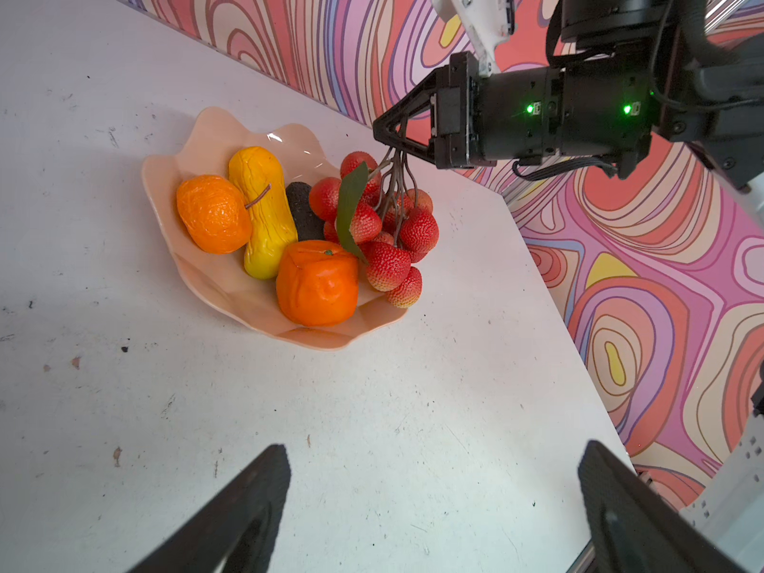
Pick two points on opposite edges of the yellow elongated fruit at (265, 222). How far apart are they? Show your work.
Real size ≈ 11.8 cm
Edge pixels: (253, 147), (275, 277)
Apparent size = √((275 − 253)² + (277 − 147)²) = 132 px
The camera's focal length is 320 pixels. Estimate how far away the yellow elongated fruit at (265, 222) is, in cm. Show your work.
Distance = focal length × real size / apparent size = 320 × 11.8 / 132 = 28.6 cm
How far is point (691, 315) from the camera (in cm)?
65.5
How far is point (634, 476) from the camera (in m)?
0.08
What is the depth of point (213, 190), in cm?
25.1
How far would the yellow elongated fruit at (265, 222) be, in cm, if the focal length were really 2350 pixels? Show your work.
Distance = focal length × real size / apparent size = 2350 × 11.8 / 132 = 210.1 cm
